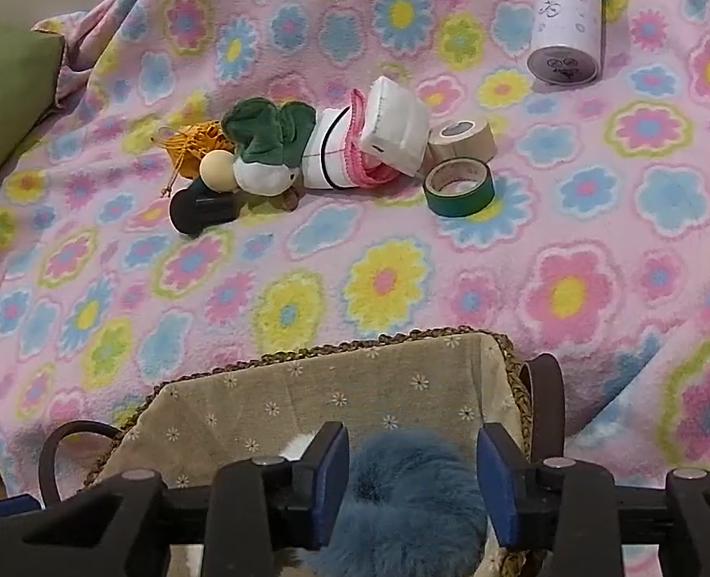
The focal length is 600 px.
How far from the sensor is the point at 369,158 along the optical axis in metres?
0.428

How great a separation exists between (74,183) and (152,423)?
0.379m

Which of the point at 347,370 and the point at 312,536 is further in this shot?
the point at 347,370

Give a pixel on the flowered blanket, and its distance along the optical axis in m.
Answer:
(640, 209), 0.330 m

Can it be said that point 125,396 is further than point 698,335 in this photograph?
Yes

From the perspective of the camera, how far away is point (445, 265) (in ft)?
1.168

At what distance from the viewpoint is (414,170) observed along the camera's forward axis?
42.9 cm

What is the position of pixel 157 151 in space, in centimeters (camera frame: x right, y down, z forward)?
(-22.2, -15.1, 63.1)

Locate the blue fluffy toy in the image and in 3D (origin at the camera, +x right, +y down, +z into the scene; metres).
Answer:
[408,506], at (0.026, 0.110, 0.287)

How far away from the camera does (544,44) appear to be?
1.458 feet

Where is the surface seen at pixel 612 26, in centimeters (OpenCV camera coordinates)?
(23.3, -24.4, 47.9)

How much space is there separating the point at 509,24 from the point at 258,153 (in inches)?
10.90

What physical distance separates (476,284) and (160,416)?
0.701 feet

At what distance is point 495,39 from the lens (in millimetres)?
531

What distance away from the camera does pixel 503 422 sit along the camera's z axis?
26.4cm

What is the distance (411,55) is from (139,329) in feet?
1.193

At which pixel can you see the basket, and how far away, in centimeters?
(319, 378), 35.1 centimeters

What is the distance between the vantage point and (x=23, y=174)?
2.016ft

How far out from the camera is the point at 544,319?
315mm

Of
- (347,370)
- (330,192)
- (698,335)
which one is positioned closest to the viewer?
(698,335)

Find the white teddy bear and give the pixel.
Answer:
(298, 443)
